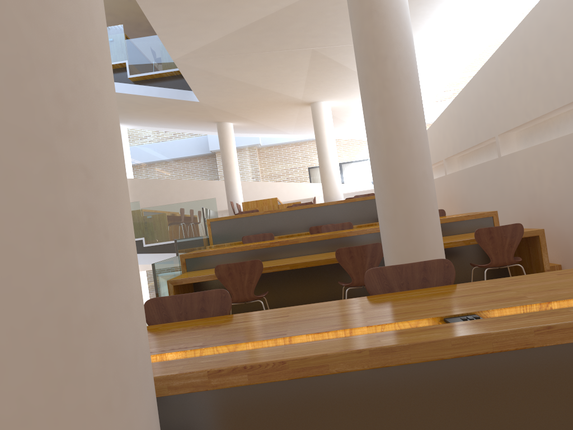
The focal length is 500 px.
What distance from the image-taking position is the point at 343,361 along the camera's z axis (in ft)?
3.86

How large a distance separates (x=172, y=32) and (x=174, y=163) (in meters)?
9.34

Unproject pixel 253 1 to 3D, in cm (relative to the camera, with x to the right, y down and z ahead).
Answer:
(-36, -233, 540)

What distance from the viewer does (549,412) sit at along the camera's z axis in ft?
3.85

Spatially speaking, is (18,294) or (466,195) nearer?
(18,294)

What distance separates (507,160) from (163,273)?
13.4 feet

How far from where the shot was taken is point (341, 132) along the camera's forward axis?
565 inches

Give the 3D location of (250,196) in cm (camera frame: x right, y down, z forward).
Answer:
(-108, -56, 1484)

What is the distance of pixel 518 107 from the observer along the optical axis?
17.4 ft

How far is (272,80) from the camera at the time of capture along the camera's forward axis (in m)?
8.72

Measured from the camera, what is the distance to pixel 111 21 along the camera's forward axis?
1346 cm

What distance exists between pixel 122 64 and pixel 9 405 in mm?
10902

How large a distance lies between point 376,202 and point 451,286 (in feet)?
5.72

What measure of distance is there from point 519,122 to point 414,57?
241 centimetres

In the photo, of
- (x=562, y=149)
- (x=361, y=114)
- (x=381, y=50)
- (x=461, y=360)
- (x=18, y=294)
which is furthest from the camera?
(x=361, y=114)

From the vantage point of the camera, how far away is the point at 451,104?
740 cm

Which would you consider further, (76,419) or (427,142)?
(427,142)

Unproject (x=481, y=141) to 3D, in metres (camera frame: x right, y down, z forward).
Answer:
(2.53, -0.95, 6.44)

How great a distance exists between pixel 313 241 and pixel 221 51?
11.4ft

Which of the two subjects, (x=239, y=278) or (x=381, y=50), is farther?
(x=239, y=278)

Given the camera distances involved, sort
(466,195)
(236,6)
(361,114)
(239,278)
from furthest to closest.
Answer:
(361,114) > (466,195) > (236,6) > (239,278)

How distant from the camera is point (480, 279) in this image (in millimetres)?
4841

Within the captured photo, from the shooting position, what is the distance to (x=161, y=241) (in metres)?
10.4
